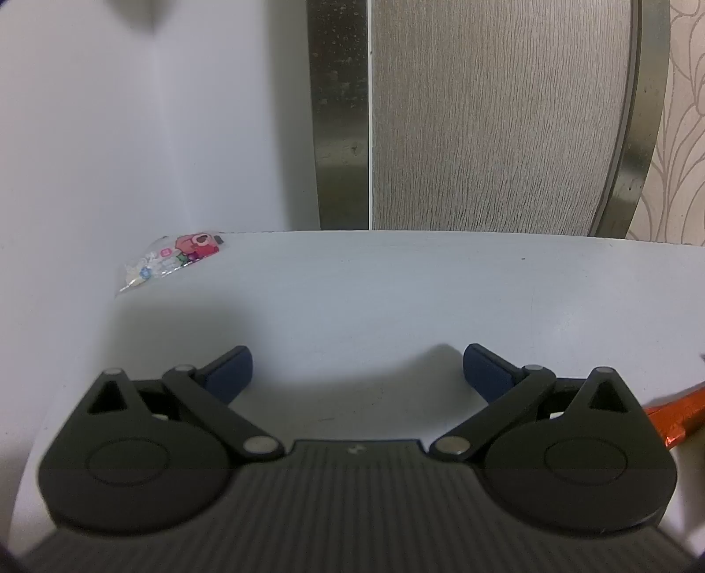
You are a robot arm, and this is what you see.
I want to know how far the spot at pixel (555, 153) is from the camera.

It's 274 mm away.

I want to know how far the spot at pixel (401, 56) is from the camera.

It's 233 mm away.

I want to know how far the spot at pixel (491, 292) is from the camera.

It's 194 mm away.

I want to know how far the spot at pixel (476, 222) is from the camera.

It's 332 mm away.

I want to know how far the spot at pixel (217, 244) is from the camera.

It's 233 mm away.

I want to know how far the spot at pixel (168, 481) is from the camera.

It's 43 mm away.

So how far is the spot at pixel (401, 56) from the spot at pixel (476, 222)?

Estimated: 186 mm.

how far away is the spot at pixel (288, 317) from the camera in this shot

Close to 179 mm.

